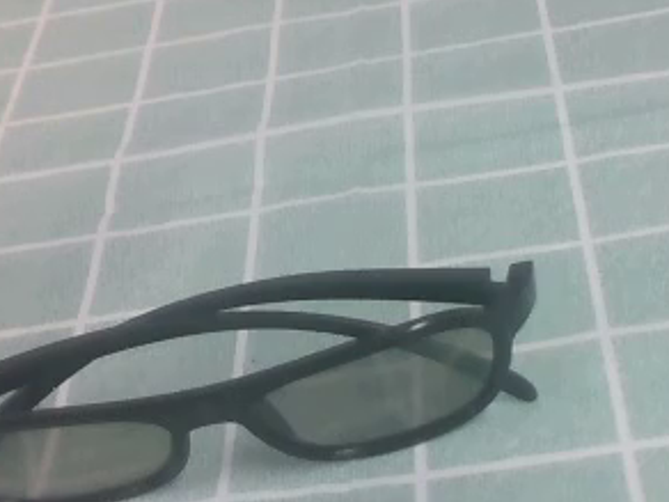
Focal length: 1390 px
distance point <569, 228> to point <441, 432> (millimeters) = 85
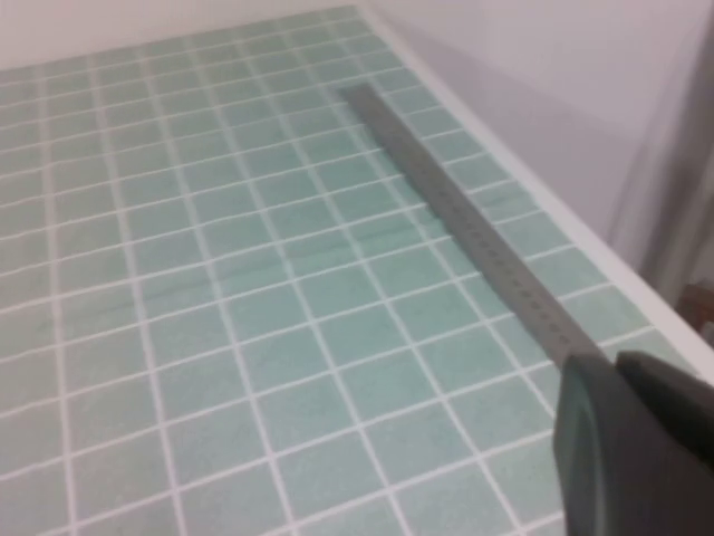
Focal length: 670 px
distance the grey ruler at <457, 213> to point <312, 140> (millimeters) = 151
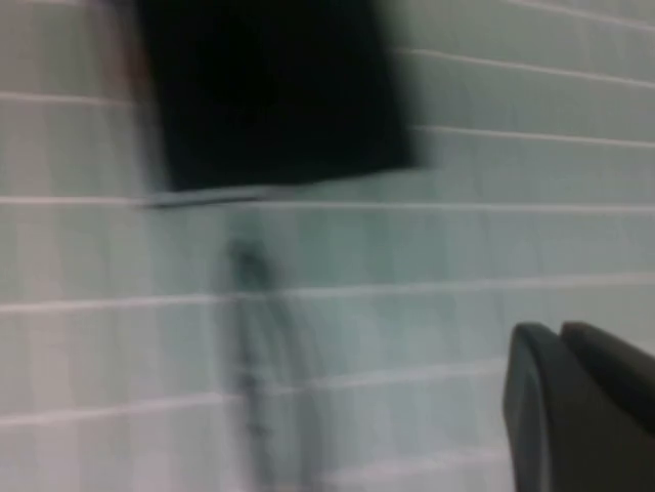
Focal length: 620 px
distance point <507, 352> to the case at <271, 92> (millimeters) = 223
